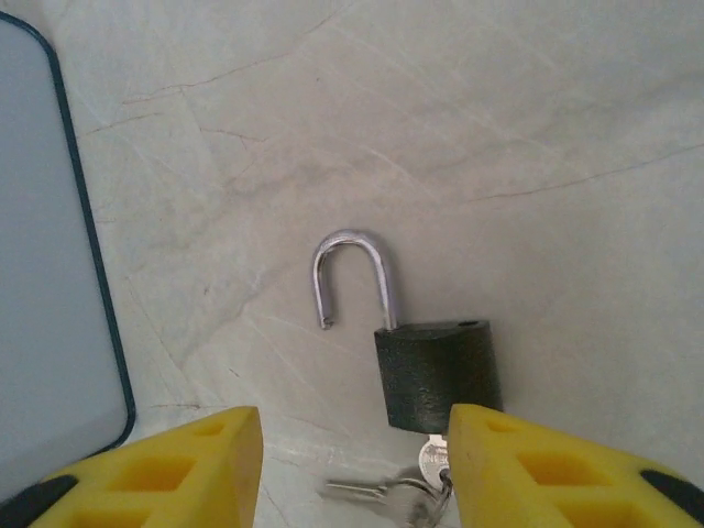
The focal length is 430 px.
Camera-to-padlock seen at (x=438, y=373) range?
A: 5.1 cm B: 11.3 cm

B: 11.3 cm

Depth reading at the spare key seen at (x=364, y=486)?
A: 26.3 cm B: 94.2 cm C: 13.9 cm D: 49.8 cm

C: 13.9 cm

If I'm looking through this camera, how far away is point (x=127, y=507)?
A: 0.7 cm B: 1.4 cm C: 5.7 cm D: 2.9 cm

C: 5.7 cm

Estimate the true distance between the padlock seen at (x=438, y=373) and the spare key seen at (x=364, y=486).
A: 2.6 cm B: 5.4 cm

B: 5.4 cm

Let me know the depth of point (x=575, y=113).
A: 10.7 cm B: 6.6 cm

A: 10.7 cm

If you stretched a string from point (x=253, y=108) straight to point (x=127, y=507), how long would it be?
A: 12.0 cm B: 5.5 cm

A: 12.0 cm

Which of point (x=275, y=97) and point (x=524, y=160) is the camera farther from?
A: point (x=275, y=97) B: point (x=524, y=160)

A: point (x=275, y=97)

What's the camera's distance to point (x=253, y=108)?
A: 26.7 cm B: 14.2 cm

B: 14.2 cm

